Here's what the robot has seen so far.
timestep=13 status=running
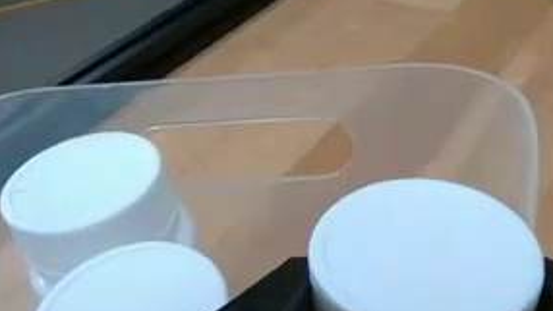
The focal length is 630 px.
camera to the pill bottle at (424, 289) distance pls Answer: The camera is separated from the pill bottle at (424, 289) by 0.089 m.
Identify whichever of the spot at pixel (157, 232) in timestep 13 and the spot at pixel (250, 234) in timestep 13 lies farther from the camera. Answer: Depth comparison of the spot at pixel (157, 232) in timestep 13 and the spot at pixel (250, 234) in timestep 13: the farther is the spot at pixel (250, 234) in timestep 13.
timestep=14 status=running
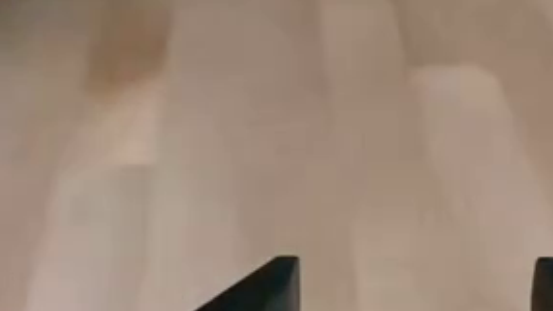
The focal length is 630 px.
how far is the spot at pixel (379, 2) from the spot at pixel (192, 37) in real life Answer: The estimated distance from the spot at pixel (379, 2) to the spot at pixel (192, 37) is 0.122 m.
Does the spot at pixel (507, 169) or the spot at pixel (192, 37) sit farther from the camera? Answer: Given the spot at pixel (507, 169) and the spot at pixel (192, 37), the farther one from the lens is the spot at pixel (192, 37).
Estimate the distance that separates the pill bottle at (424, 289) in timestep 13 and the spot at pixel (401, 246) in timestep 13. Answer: The 3D distance between the pill bottle at (424, 289) in timestep 13 and the spot at pixel (401, 246) in timestep 13 comes to 0.009 m.
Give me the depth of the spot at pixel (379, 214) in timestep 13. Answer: Looking through the camera, the spot at pixel (379, 214) in timestep 13 is about 0.102 m away.
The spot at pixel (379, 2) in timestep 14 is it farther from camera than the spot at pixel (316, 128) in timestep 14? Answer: Yep
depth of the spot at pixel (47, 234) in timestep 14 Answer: The estimated depth of the spot at pixel (47, 234) in timestep 14 from the camera is 0.296 m.
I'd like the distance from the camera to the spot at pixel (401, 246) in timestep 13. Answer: Seen from the camera, the spot at pixel (401, 246) in timestep 13 lies at a depth of 0.096 m.
